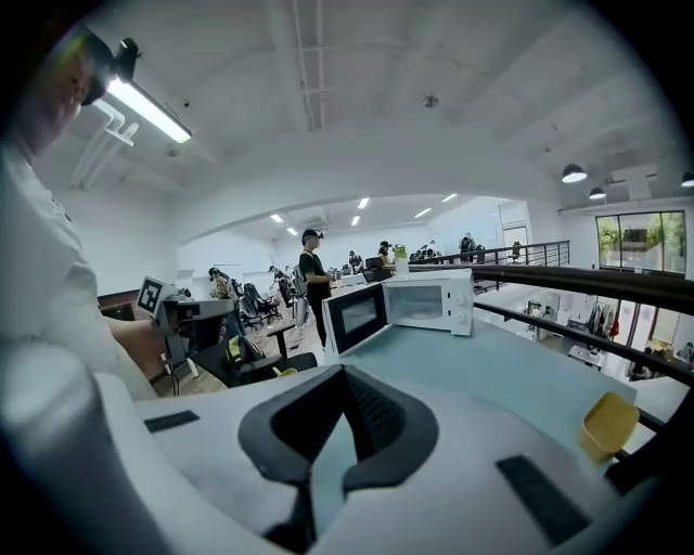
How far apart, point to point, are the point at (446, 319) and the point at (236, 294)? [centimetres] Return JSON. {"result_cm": 325}
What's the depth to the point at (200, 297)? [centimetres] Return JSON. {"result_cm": 256}
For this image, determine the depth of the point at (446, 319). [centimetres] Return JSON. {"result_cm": 65}
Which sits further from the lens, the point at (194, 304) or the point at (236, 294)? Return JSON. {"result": "point at (236, 294)"}
